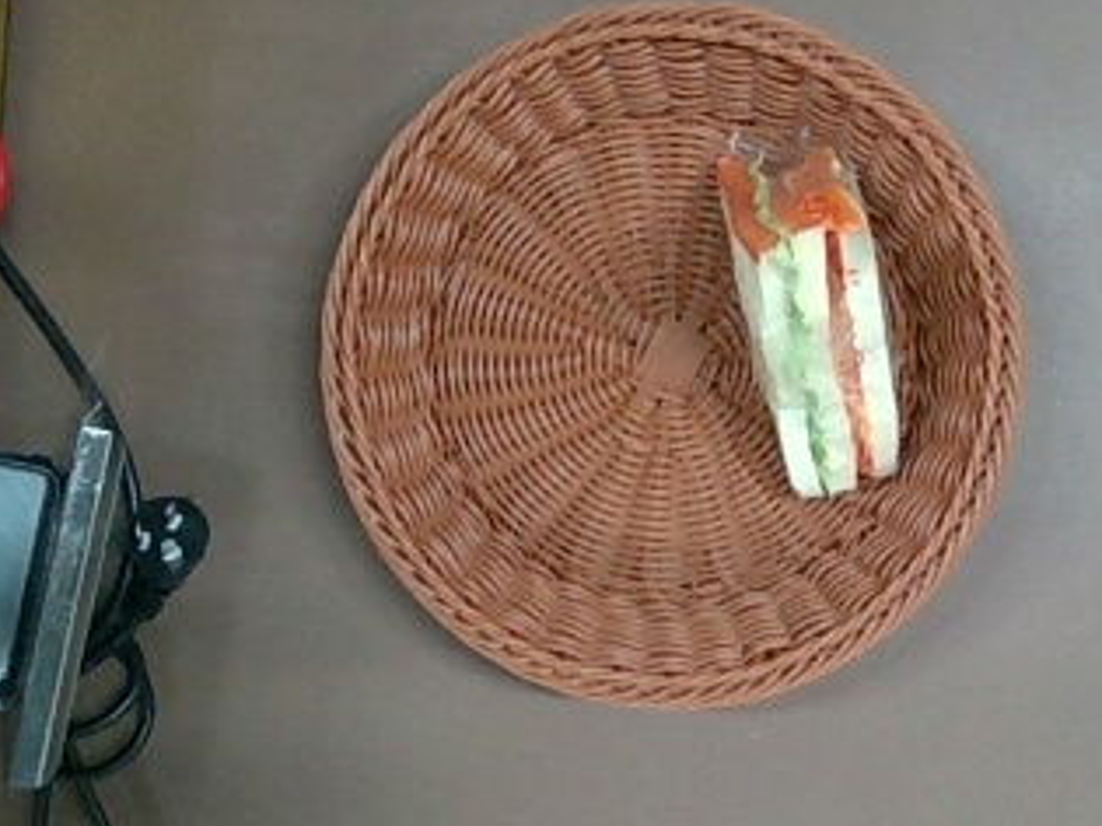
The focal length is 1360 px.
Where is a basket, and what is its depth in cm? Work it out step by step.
Pixel: (519, 316)
Edge pixels: (323, 355), (1023, 355)
Size in pixels = 1023 - 323 = 700 px
Physical size ~ 29.3 cm
Depth = focal length * physical size / size in pixels = 1360 * 29.3 / 700 = 56.9 cm
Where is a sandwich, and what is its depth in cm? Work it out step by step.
Pixel: (813, 316)
Edge pixels: (747, 324), (885, 297)
Size in pixels = sqrt((885 - 747)**2 + (324 - 297)**2) = 141 px
Physical size ~ 5.2 cm
Depth = focal length * physical size / size in pixels = 1360 * 5.2 / 141 = 50.2 cm
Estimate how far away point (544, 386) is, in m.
0.601
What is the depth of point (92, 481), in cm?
52.9
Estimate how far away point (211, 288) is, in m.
0.606
